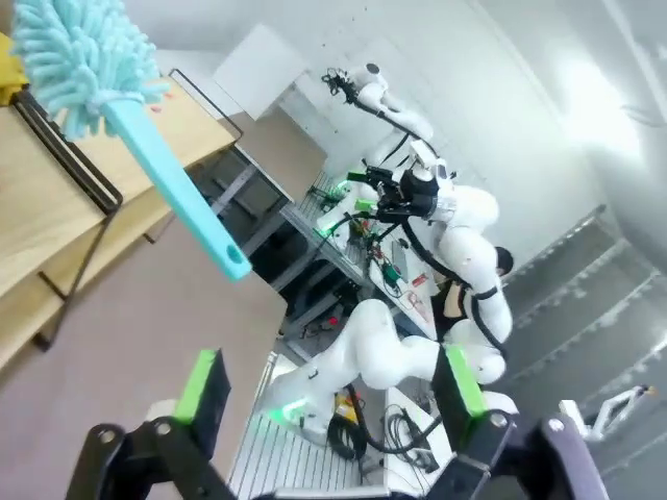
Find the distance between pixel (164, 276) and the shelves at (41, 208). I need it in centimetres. 59.6 centimetres
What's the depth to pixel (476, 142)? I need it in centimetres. 410.5 centimetres
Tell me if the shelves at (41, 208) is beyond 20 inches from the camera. Nope
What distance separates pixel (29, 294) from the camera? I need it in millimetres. 413 millimetres
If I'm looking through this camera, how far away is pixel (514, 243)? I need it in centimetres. 481.4 centimetres
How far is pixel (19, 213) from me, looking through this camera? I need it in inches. 11.3 inches
